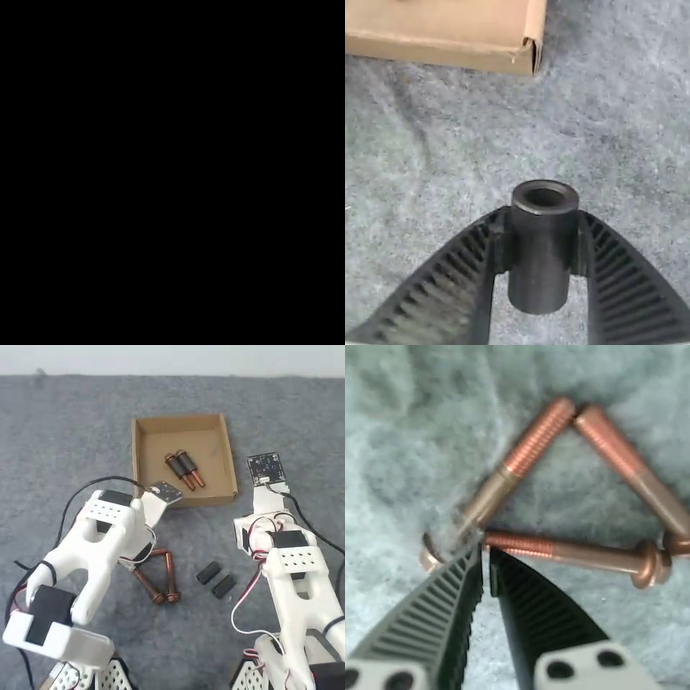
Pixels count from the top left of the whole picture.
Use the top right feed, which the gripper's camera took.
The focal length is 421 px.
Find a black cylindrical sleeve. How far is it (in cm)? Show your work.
Position in the image: (542, 257)
Edges: (539, 314), (545, 180)
Size in pixels = sqrt((545 - 539)^2 + (314 - 180)^2) = 134 px
Actual size: about 4.0 cm
Distance = focal length * actual size / size in pixels = 421 * 4.0 / 134 = 12.6 cm
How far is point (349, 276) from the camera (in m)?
0.16
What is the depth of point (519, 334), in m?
0.16
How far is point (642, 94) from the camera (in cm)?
17.6
